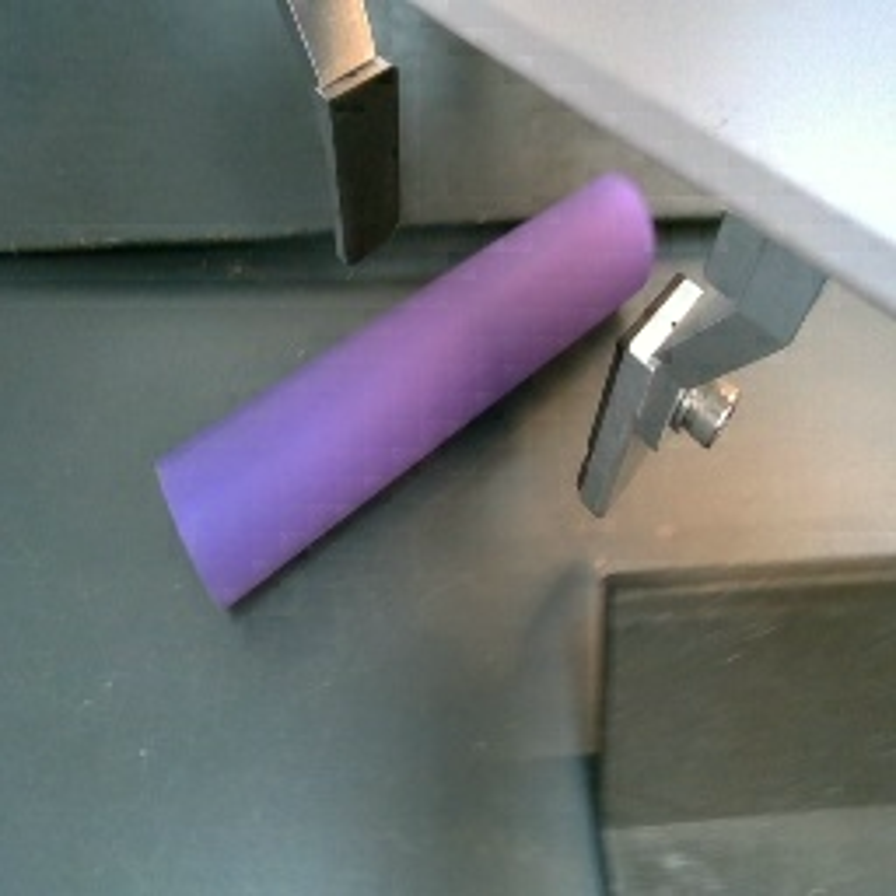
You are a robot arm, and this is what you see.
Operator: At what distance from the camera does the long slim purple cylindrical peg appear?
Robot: 13 cm.
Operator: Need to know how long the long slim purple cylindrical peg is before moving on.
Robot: 15 cm.
